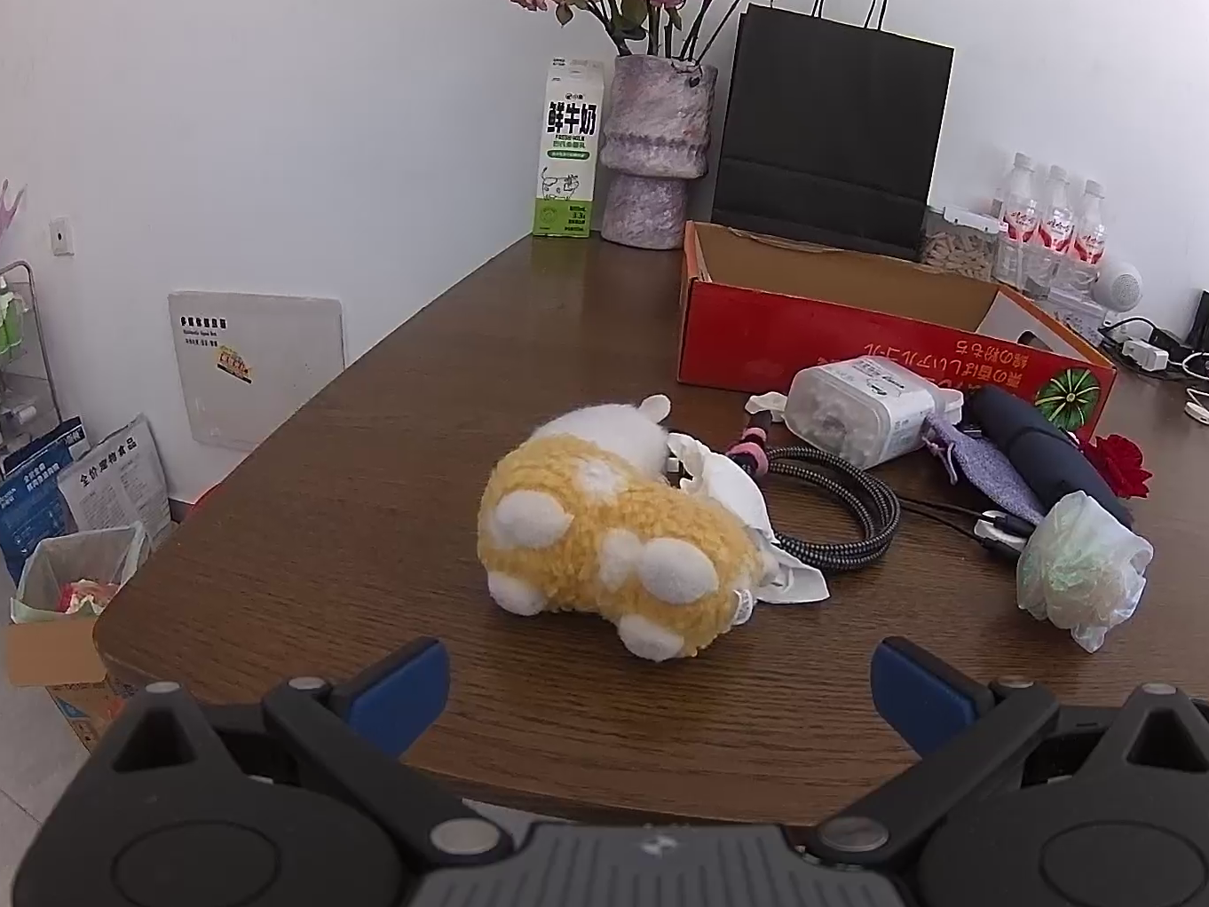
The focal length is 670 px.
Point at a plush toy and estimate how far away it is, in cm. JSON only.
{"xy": [585, 524], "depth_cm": 21.2}
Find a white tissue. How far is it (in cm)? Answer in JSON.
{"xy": [1083, 568], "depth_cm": 23.2}
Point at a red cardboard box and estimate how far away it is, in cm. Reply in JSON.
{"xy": [767, 308], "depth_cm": 40.0}
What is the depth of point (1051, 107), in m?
0.70
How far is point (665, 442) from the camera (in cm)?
28.2
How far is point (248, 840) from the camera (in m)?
0.05
